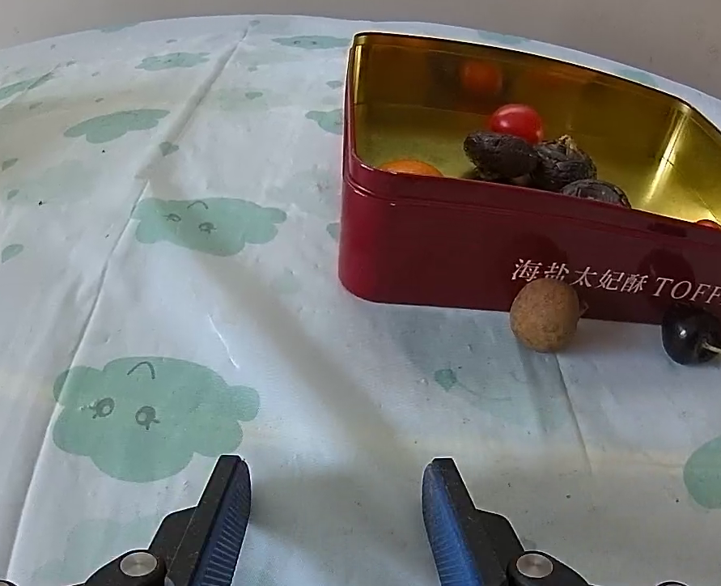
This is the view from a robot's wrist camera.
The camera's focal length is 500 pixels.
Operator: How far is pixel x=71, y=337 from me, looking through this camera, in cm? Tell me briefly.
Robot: The range from the camera to pixel x=71, y=337 is 15.4 cm.
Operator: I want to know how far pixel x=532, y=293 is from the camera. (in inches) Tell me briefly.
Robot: Pixel x=532, y=293 lies at roughly 6.3 in from the camera.
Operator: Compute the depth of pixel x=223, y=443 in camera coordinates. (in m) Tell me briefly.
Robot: Pixel x=223, y=443 is at a depth of 0.132 m.
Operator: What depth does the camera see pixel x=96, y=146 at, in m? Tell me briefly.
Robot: In camera coordinates, pixel x=96, y=146 has a depth of 0.253 m.
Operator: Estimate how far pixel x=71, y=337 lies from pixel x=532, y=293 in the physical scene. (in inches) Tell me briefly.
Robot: The distance separating pixel x=532, y=293 and pixel x=71, y=337 is roughly 6.3 in.
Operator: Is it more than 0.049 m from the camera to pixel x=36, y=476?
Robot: yes
